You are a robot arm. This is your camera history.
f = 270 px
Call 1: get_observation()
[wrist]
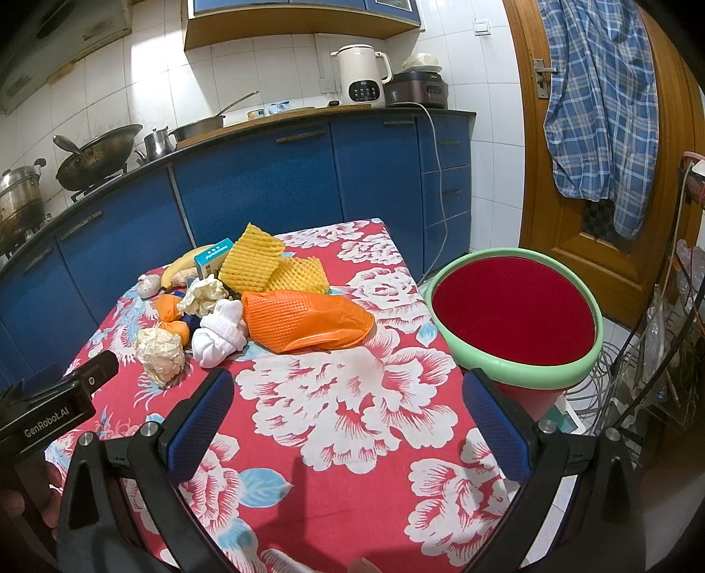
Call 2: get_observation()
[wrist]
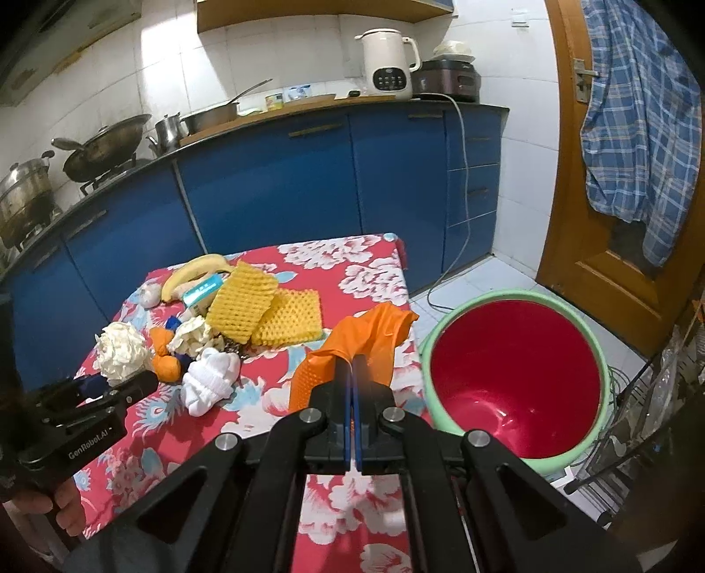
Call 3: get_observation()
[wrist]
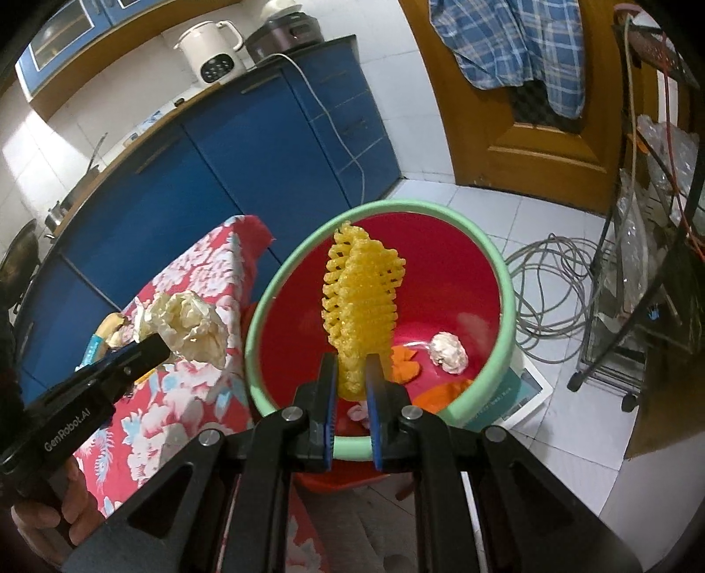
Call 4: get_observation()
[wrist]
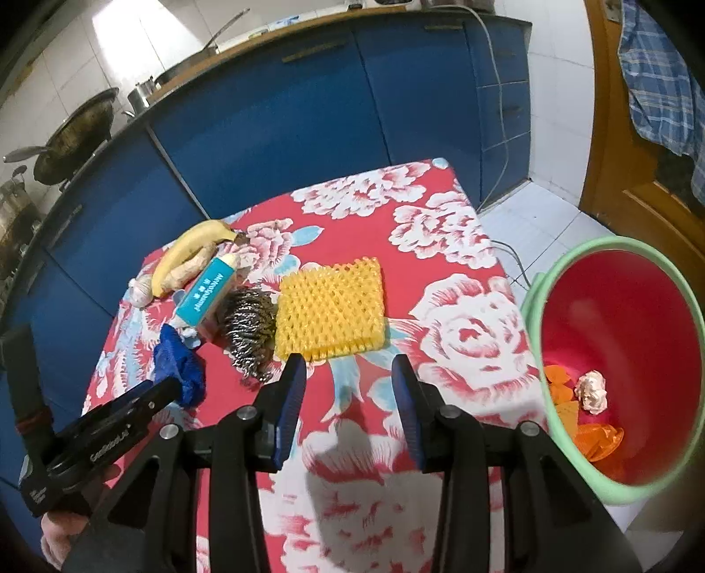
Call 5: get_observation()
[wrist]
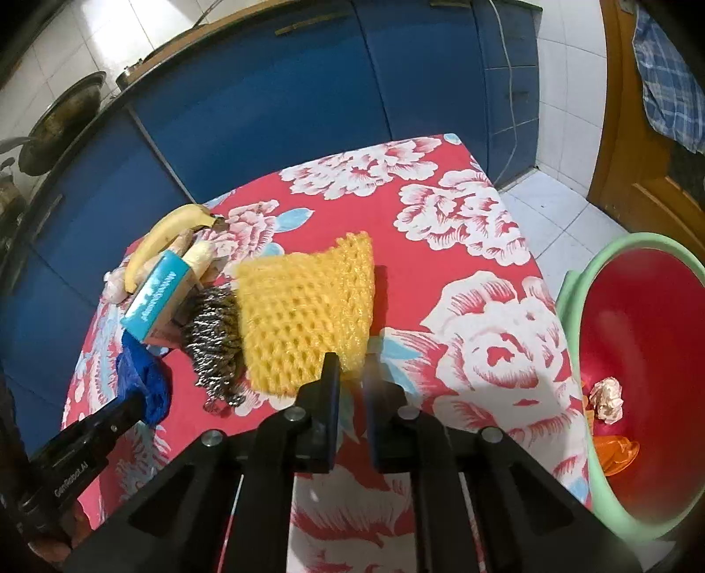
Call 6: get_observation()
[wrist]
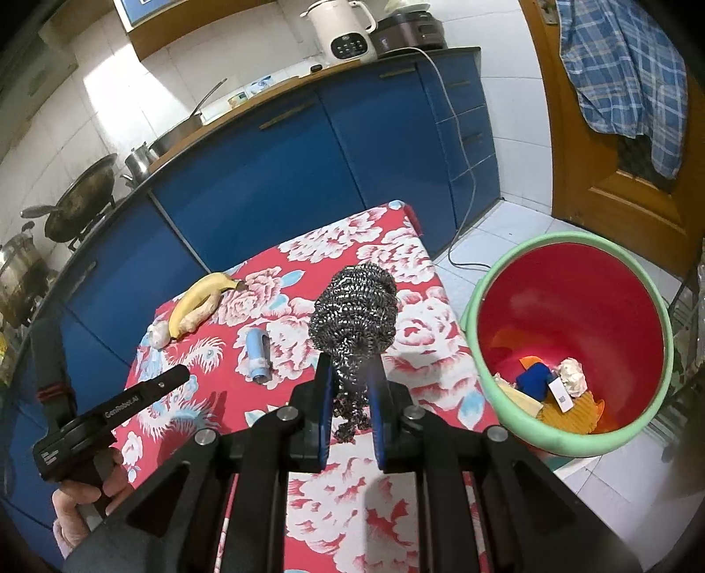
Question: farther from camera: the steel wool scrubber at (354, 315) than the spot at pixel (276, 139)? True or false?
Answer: False.

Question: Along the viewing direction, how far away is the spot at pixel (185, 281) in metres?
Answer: Its depth is about 0.59 metres.

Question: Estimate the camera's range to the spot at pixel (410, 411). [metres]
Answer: It's about 0.08 metres away.

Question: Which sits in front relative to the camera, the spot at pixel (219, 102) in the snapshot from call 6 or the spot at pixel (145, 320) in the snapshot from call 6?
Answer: The closer one is the spot at pixel (145, 320) in the snapshot from call 6.

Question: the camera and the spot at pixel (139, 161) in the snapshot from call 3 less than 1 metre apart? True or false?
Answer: True.

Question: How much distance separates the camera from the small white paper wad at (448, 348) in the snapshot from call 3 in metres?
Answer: Looks like 0.37 metres.

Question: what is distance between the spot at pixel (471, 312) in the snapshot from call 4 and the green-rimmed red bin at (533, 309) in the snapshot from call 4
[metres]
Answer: Roughly 0.06 metres in a straight line.

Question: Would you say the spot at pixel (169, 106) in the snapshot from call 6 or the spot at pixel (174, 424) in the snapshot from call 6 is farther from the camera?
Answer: That's the spot at pixel (169, 106) in the snapshot from call 6.

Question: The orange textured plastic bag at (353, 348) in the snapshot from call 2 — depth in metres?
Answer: 0.13 metres.

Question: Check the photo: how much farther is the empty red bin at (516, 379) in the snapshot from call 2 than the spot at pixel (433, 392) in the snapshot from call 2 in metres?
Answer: 0.15 metres behind.

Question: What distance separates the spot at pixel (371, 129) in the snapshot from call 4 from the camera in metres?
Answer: The depth is 0.57 metres.

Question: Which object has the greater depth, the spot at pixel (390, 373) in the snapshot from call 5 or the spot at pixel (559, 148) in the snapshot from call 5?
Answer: The spot at pixel (559, 148) in the snapshot from call 5 is more distant.

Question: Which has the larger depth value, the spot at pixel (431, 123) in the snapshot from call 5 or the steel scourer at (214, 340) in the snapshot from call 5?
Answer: The spot at pixel (431, 123) in the snapshot from call 5 is further away.

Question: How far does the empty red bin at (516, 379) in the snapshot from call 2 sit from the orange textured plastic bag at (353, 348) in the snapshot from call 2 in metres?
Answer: Looks like 0.41 metres.

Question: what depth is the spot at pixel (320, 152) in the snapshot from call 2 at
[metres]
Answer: It's 0.66 metres away.

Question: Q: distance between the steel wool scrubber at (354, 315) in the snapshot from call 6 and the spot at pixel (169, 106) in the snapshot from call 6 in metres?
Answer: It's about 1.16 metres.

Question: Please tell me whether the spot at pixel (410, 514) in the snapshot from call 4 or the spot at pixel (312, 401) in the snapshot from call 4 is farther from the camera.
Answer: I think the spot at pixel (312, 401) in the snapshot from call 4.

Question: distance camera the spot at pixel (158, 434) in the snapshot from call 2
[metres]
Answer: Approximately 0.21 metres.

